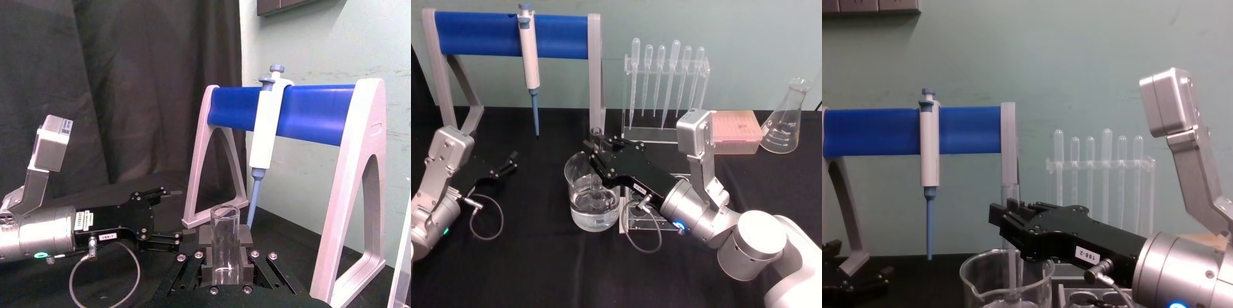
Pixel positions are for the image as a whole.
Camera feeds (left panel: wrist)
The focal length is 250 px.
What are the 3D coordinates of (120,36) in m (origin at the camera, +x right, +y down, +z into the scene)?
(-0.230, -0.320, 0.682)

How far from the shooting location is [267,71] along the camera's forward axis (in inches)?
31.95

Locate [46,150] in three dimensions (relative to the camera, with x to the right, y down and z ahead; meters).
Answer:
(-0.145, -0.004, 0.230)

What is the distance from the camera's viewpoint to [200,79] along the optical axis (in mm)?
831

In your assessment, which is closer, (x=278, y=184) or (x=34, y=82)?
(x=34, y=82)

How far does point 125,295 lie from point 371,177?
363 millimetres

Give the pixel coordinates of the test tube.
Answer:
(224, 221)

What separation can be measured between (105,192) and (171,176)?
7.82 inches

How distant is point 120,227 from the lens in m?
0.323

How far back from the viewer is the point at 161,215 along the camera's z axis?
0.573 meters

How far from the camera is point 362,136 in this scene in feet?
0.834

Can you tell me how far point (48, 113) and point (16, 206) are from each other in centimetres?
43.6

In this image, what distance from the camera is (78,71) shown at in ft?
2.091

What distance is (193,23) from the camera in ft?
2.551

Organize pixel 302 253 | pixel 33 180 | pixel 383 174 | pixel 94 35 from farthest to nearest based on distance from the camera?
pixel 94 35, pixel 302 253, pixel 383 174, pixel 33 180

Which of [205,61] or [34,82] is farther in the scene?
[205,61]

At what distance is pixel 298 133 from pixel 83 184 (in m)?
0.615

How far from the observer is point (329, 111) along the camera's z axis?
290 millimetres
